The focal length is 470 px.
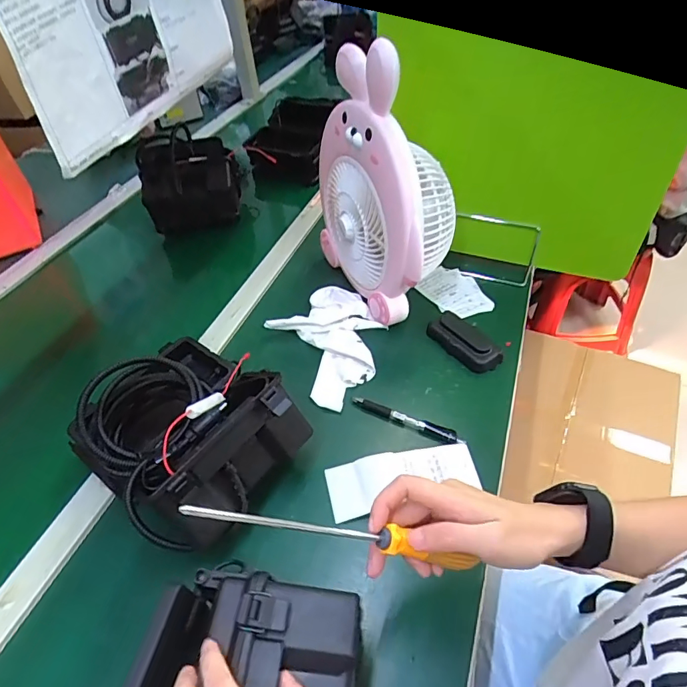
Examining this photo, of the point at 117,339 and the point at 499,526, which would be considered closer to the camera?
the point at 499,526

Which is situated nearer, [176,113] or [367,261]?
[367,261]

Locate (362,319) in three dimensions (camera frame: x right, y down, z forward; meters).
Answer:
(0.027, -0.034, 0.656)

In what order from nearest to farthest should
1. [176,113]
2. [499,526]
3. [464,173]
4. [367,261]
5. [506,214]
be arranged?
[499,526] < [367,261] < [464,173] < [506,214] < [176,113]

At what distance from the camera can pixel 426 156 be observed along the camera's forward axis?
603mm

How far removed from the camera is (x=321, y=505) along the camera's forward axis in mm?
506

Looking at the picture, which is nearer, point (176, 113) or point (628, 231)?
point (628, 231)

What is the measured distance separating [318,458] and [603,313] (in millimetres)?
1335

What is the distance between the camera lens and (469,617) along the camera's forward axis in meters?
0.417

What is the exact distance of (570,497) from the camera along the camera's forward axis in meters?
0.373

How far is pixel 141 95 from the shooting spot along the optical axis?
1.655 ft

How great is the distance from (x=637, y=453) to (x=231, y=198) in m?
0.981

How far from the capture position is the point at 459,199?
0.819 meters

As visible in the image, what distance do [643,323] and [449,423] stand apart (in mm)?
1164

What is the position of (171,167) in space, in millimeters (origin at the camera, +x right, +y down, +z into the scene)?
(-292, -299, 789)

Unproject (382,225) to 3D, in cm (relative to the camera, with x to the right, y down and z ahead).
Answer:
(4.9, -14.8, 58.3)

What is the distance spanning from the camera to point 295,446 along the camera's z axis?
0.495 m

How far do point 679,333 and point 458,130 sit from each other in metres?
1.297

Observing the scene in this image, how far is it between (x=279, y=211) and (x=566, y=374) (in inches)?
33.79

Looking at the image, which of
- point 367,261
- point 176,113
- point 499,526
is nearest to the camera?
point 499,526

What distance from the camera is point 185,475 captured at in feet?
1.339

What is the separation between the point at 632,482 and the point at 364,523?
0.764 meters

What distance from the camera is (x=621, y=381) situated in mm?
1080
